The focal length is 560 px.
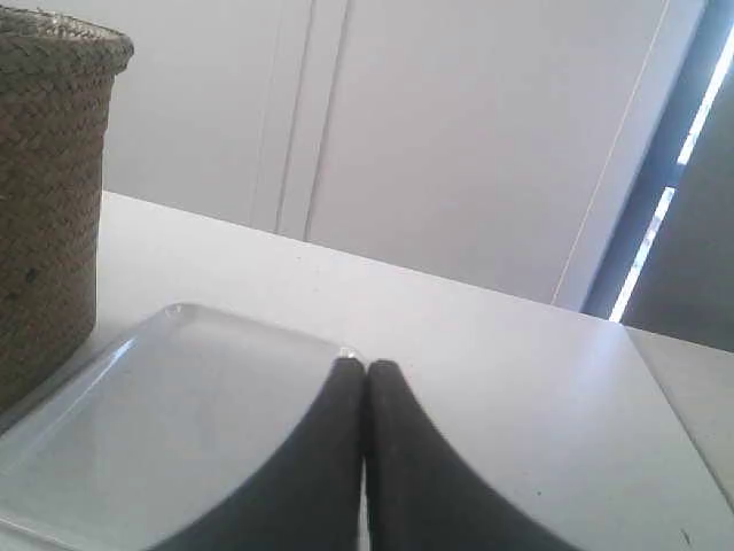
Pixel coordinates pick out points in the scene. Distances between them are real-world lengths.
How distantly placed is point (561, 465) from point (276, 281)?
13.82 inches

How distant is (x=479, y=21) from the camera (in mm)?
816

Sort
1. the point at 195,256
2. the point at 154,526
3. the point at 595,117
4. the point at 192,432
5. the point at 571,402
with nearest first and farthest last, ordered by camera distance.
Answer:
the point at 154,526 → the point at 192,432 → the point at 571,402 → the point at 195,256 → the point at 595,117

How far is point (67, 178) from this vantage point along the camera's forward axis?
36.5cm

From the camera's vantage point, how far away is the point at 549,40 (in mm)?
807

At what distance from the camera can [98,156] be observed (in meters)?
0.398

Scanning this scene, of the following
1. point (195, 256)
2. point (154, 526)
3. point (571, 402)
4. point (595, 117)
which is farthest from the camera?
point (595, 117)

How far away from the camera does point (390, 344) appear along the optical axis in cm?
54.8

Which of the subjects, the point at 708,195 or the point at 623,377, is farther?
the point at 708,195

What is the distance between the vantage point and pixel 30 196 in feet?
1.099

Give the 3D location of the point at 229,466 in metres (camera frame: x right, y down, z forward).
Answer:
(-0.089, 0.140, 0.370)

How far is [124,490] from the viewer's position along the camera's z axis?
0.341 meters

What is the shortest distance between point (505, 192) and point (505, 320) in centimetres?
30.0

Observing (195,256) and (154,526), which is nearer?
(154,526)

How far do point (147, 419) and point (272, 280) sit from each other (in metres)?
0.260

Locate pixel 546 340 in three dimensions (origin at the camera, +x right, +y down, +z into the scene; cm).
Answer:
(19.4, 9.6, 61.2)

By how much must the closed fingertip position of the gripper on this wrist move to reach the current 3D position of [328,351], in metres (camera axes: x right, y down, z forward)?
(-0.036, 0.059, 0.400)

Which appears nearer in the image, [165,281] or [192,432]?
[192,432]

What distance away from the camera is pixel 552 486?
0.402 metres

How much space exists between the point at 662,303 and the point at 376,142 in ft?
1.665

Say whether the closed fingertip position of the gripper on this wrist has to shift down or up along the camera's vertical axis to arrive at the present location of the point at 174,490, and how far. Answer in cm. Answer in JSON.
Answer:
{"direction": "down", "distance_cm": 11.2}

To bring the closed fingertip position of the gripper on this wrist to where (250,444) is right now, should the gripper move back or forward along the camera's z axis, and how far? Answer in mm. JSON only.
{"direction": "forward", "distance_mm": 271}

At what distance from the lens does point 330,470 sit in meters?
0.075

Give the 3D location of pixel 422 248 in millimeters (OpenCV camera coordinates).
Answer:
(94, -4, 939)

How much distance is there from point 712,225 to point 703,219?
1.4cm

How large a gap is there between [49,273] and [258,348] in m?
0.187

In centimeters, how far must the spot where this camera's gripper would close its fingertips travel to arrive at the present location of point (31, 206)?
30.2
